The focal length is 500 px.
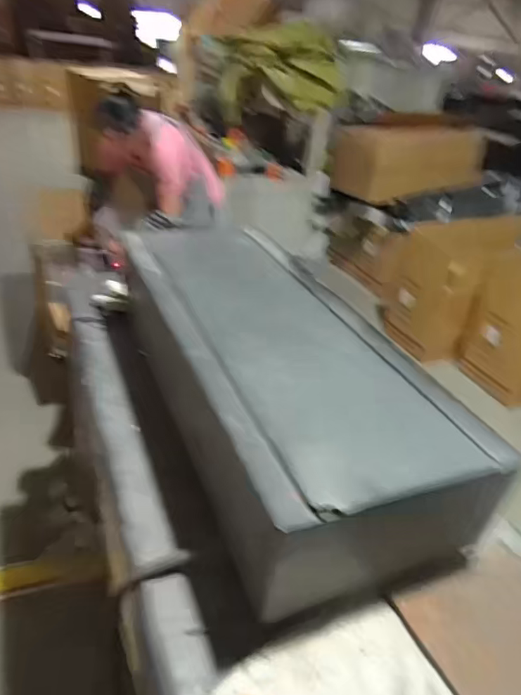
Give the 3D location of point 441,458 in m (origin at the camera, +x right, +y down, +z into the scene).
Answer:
(0.203, 0.125, 0.554)

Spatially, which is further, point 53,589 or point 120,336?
point 53,589

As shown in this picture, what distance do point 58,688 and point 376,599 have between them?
1474mm

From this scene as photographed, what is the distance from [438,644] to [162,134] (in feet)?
7.12

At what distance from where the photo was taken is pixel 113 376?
928 millimetres

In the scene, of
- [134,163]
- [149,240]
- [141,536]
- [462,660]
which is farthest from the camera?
[134,163]

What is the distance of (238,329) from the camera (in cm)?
79.1

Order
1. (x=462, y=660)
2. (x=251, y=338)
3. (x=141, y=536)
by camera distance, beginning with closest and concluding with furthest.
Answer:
(x=462, y=660), (x=141, y=536), (x=251, y=338)

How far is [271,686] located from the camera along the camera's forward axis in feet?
1.61

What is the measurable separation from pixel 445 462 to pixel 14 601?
5.158ft

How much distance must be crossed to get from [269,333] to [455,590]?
0.43m

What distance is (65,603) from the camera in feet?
5.41

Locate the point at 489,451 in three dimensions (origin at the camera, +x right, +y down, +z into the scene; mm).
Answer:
(266, 121, 576)

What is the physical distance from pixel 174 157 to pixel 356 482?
2.11 meters

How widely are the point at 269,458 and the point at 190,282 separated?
0.50 m

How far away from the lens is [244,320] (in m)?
0.83

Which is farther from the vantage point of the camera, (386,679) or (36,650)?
(36,650)

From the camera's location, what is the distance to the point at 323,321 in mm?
809

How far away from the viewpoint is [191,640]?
54.0 centimetres

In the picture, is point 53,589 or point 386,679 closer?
point 386,679

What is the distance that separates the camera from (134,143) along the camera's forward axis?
2242 mm

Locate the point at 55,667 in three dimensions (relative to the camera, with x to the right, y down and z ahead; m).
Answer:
(-0.662, 1.037, 1.559)

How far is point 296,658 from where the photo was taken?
52.4cm
